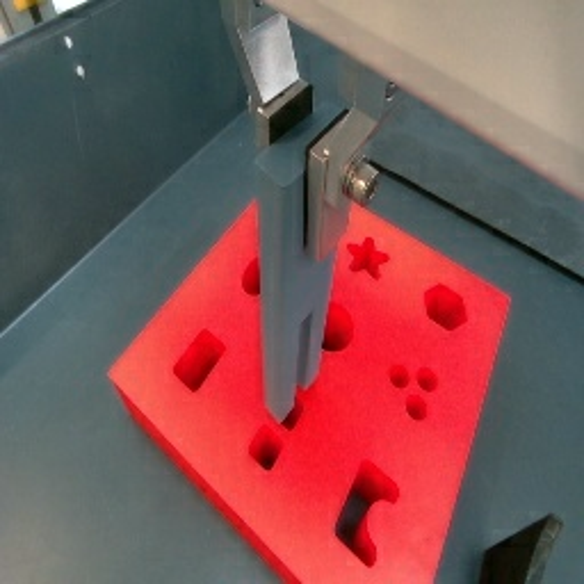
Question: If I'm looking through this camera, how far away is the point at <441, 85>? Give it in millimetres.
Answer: 72

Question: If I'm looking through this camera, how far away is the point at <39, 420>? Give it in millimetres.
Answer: 287

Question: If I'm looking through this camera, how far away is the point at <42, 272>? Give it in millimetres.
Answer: 343

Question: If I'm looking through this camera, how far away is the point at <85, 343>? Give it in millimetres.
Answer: 323

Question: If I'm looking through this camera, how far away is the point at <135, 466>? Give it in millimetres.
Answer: 271

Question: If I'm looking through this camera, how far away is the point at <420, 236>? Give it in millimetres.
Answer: 396

